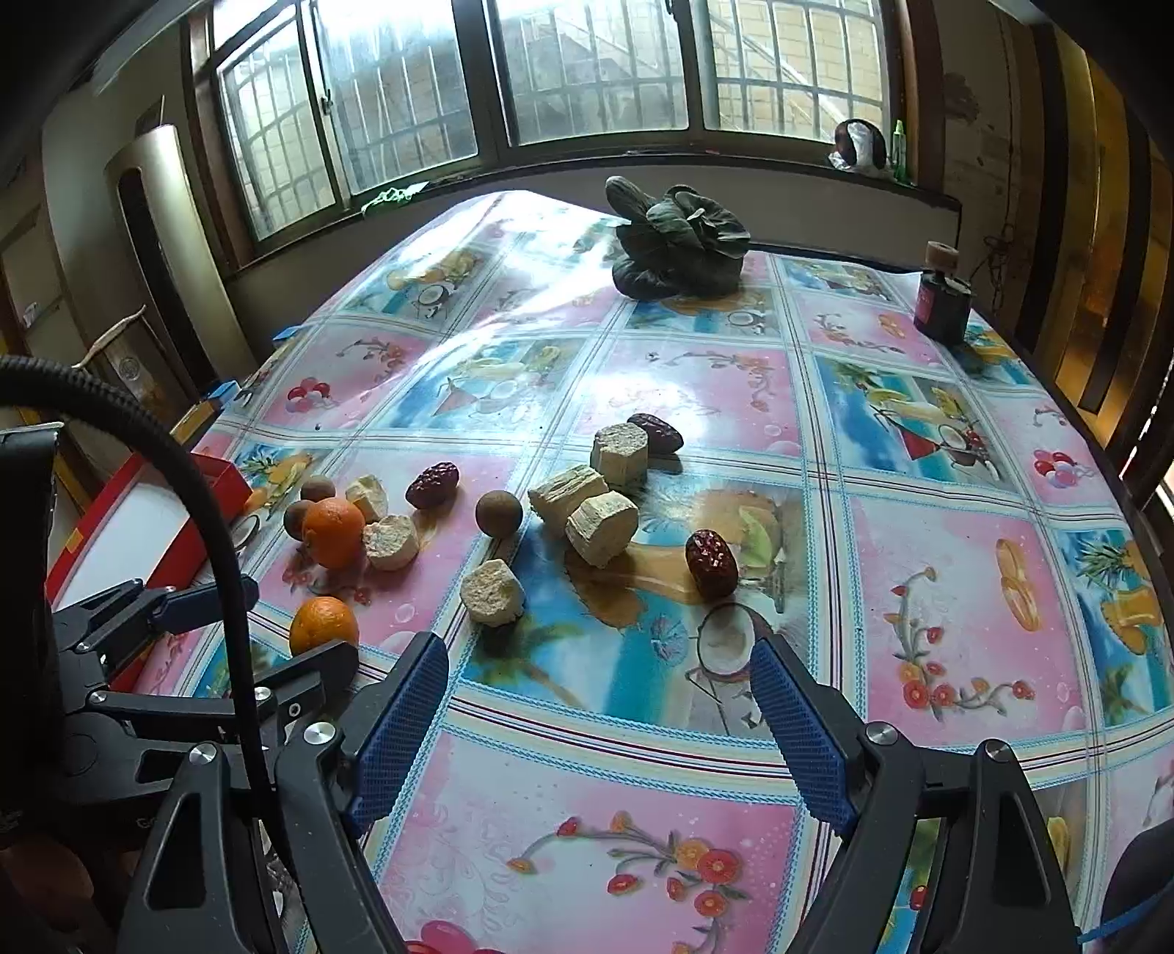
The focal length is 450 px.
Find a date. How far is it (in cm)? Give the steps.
Location: (709, 563)
Edges: (698, 530), (725, 597)
Span in pixels = √((725 - 698)² + (597 - 530)²) = 72 px
Real span ≈ 2.8 cm
Depth = focal length · real span / span in pixels = 450 · 2.8 / 72 = 17.5 cm
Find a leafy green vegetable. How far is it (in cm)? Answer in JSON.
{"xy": [678, 245], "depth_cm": 35.9}
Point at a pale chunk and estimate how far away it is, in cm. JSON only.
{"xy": [493, 591], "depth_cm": 17.1}
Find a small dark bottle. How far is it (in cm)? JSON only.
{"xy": [942, 293], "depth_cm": 27.8}
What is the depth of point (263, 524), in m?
0.24
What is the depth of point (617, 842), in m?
0.12
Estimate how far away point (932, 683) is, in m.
0.13
